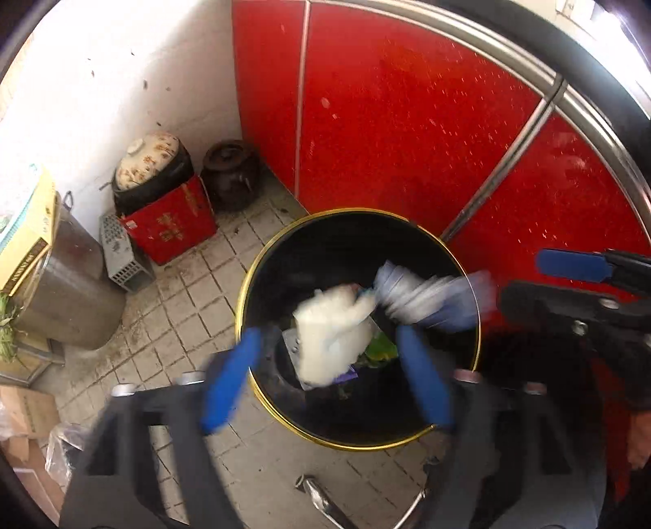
Is the camera more than 1000 millimetres away from the floral-lidded pot at (x=149, y=162)?

Nope

distance from the floral-lidded pot at (x=149, y=162) to the red box at (x=171, y=228)? In millimetres, please. Roughly is fine. Say it as you would aloud.

Two hundred sixteen millimetres

Out of the spot at pixel (x=154, y=265) and the spot at pixel (x=264, y=446), which is closer in?

The spot at pixel (x=264, y=446)

